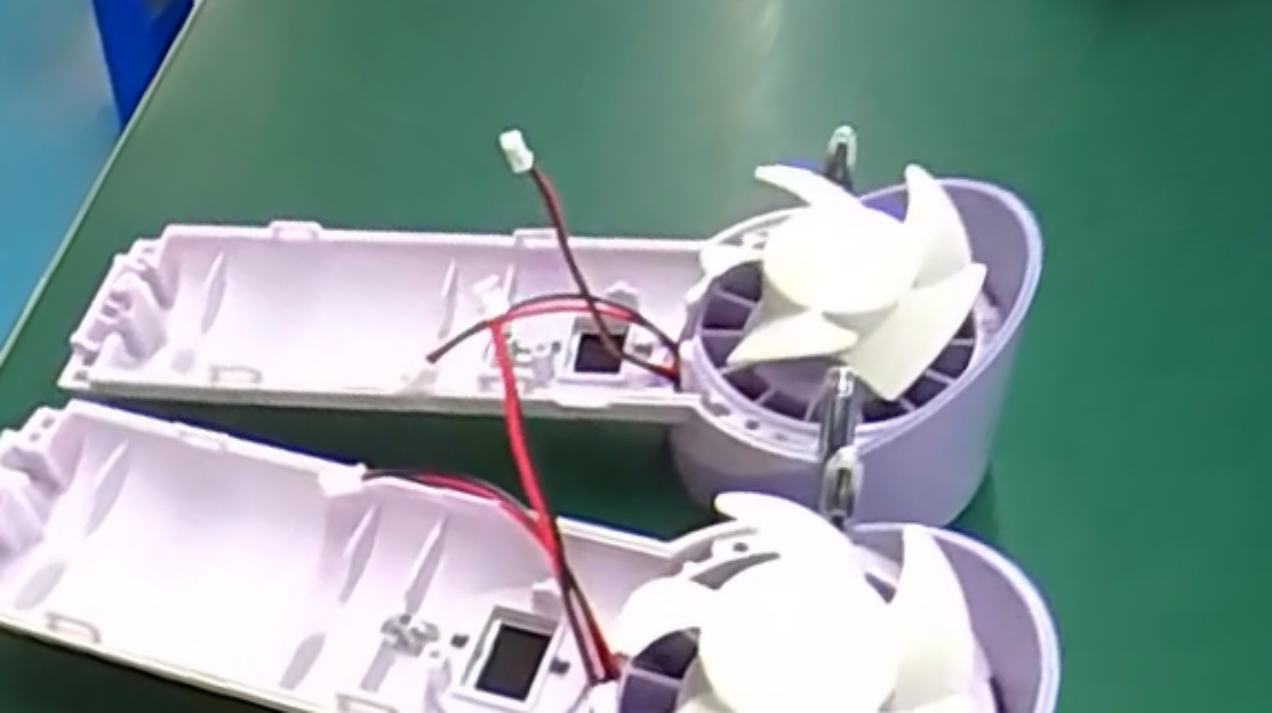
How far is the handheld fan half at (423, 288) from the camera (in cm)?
23.7
